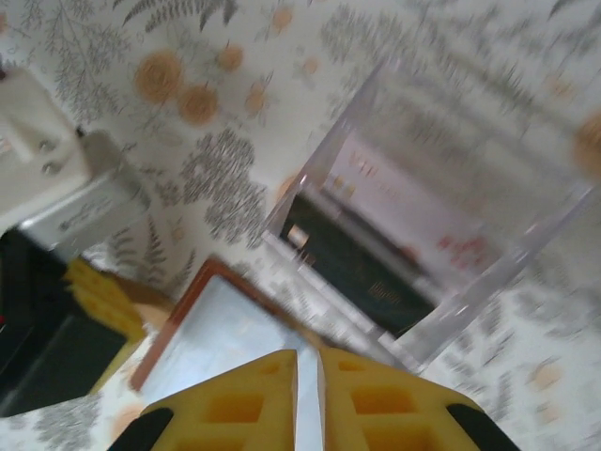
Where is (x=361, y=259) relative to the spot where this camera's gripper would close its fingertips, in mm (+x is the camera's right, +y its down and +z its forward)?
(27, -19, 87)

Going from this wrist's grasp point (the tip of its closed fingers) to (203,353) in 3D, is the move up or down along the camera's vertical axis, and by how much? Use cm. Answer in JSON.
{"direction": "down", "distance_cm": 4.4}

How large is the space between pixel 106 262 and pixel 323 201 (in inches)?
6.92

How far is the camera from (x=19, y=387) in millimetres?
153

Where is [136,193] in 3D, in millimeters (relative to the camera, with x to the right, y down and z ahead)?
(-65, -13, 143)

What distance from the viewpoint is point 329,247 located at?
0.189m

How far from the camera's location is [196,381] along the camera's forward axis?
226 mm

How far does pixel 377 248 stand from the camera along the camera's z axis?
176mm

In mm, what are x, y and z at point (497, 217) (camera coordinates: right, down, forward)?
(109, -4, 204)

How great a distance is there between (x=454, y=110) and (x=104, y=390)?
295mm

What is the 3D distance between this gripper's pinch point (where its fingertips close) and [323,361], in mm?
14

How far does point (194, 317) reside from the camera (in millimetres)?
234

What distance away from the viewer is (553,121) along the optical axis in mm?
202

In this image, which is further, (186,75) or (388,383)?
(186,75)

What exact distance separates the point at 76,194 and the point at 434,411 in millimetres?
130

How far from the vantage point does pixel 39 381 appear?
15.8 cm

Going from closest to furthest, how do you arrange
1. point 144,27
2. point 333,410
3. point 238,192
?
1. point 333,410
2. point 238,192
3. point 144,27

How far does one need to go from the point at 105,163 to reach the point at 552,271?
0.726 feet

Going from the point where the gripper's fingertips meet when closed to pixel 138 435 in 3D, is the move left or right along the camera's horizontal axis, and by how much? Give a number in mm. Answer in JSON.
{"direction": "left", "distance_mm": 27}

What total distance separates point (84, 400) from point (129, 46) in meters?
0.261

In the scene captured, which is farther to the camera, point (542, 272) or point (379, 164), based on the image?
point (542, 272)

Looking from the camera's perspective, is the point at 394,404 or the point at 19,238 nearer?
the point at 394,404

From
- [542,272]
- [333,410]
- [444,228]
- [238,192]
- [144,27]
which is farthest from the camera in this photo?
[144,27]

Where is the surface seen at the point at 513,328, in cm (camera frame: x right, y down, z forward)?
(11.4, 5.6, 19.8)

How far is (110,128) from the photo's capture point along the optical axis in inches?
10.68

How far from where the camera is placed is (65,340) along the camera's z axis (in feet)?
0.514

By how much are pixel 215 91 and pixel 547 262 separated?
0.756 ft
